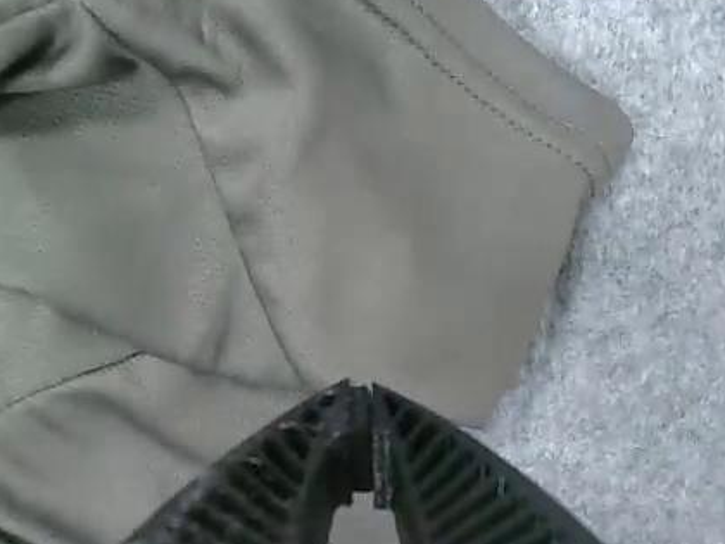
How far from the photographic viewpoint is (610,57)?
0.186m

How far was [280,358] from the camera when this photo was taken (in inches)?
7.57

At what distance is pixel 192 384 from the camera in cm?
19.3

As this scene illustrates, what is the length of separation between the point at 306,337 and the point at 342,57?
67 mm

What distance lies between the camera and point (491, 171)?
7.40 inches

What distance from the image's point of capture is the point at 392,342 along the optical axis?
0.191 m

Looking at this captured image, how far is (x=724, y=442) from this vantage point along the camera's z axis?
0.615ft

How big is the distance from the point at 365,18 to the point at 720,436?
13.3 cm

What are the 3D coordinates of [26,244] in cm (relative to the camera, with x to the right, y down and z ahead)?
(-7.8, -0.6, 19.2)

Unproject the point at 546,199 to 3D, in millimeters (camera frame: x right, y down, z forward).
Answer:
(44, -18, 187)

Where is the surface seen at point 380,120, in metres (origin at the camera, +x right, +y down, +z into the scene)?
(0.004, -0.036, 0.188)

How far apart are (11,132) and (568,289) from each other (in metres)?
0.138

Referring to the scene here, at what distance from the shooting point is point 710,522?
7.41 inches

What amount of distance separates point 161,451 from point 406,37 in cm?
11.6

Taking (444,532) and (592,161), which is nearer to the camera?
(444,532)

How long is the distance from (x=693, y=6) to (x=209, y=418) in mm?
153

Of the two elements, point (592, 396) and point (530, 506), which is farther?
point (592, 396)

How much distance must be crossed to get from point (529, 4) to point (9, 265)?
13.7cm

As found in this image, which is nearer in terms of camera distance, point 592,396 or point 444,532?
point 444,532

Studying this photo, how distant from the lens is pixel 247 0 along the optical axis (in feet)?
0.614

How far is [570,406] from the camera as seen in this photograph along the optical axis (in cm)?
18.9
